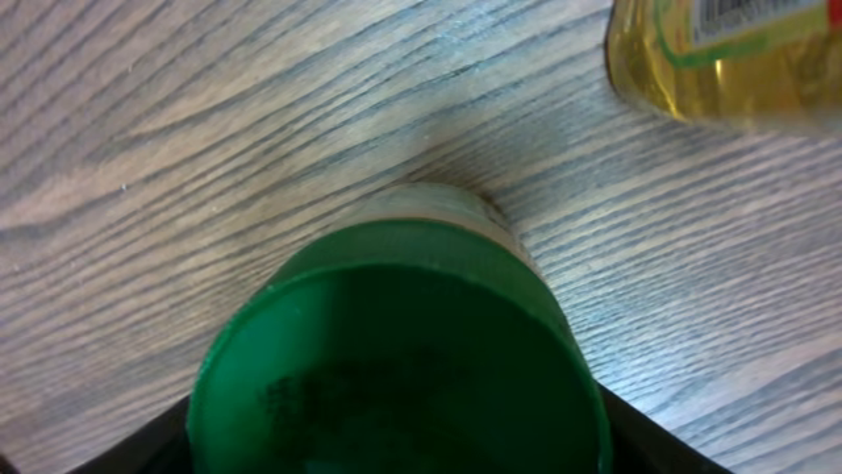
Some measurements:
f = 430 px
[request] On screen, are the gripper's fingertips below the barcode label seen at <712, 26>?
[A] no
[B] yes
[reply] B
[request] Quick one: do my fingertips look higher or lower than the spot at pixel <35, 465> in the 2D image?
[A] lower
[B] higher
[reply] B
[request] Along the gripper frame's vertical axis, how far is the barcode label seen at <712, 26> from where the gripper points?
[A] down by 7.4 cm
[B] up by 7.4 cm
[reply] B
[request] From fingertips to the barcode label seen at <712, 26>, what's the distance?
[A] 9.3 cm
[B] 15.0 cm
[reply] A
